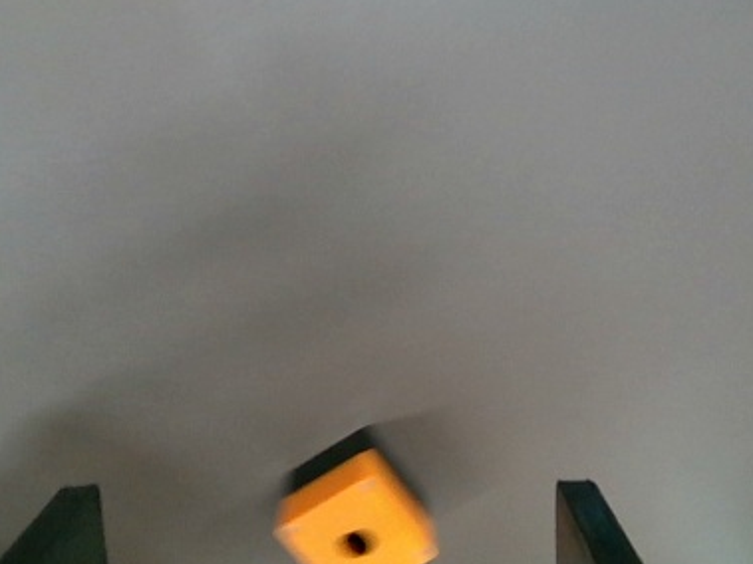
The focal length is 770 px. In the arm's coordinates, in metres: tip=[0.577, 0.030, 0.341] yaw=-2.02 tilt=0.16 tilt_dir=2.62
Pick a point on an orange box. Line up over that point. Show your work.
Orange box: at (356, 527)
Where the gripper would land: (363, 165)
Error right in the picture ≈ -0.006 m
Error up in the picture ≈ -0.229 m
Picture right, in the arm's axes = (cos(yaw), sin(yaw)) = (cos(-2.02), sin(-2.02)) = (-0.434, -0.901)
Picture up, in the arm's axes = (-sin(yaw), cos(yaw)) = (0.901, -0.434)
Move = error right · picture right + error up · picture up = -0.006 · (-0.434, -0.901) + (-0.229) · (0.901, -0.434) = (-0.204, 0.105) m
New position = tip + move = (0.577, 0.030) + (-0.204, 0.105) = (0.373, 0.135) m
Distance to move = √((-0.204)² + 0.105²) = 0.229 m
Lined up before the move (within 0.02 m)? 0.229 ≥ 0.02, so no
